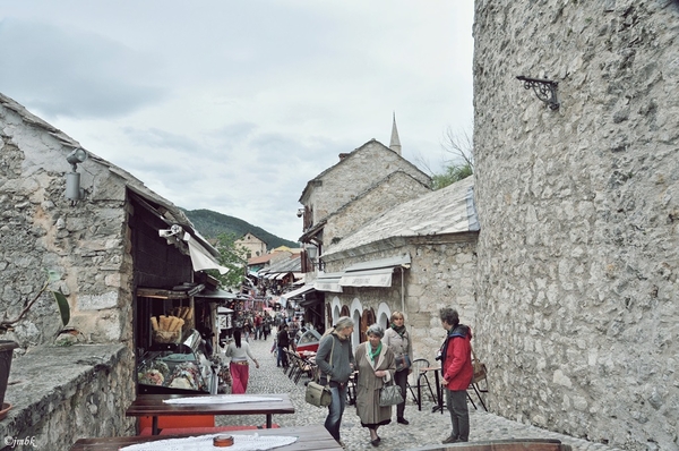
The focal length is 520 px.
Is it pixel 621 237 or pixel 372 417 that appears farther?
pixel 372 417

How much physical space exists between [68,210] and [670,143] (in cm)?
518

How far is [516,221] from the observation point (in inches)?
250

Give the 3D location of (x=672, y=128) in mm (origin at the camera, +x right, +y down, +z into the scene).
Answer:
(2423, -703, 3775)

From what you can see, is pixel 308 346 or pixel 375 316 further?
pixel 308 346

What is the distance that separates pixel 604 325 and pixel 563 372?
91cm

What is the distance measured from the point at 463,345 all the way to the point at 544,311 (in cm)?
95

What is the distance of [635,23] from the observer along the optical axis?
13.5 feet

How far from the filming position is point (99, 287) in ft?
16.3

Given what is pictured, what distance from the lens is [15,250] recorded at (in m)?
4.89

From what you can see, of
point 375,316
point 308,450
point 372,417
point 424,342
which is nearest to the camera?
point 308,450

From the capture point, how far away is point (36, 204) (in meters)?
4.95

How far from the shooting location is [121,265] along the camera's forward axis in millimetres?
5008

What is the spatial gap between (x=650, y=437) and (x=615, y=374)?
56 cm

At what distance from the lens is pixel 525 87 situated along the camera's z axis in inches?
218

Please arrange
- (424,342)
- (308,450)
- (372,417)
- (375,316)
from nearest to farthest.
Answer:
(308,450) → (372,417) → (424,342) → (375,316)

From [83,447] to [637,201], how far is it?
13.9 feet

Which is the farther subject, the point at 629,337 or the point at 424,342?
the point at 424,342

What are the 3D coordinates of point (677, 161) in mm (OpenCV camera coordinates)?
(2439, -462, 3750)

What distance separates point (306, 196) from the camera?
87.8ft

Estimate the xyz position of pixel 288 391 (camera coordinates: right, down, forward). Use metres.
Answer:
(-1.17, 3.76, 11.79)

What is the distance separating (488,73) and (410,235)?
326 cm

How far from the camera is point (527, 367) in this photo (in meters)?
6.04
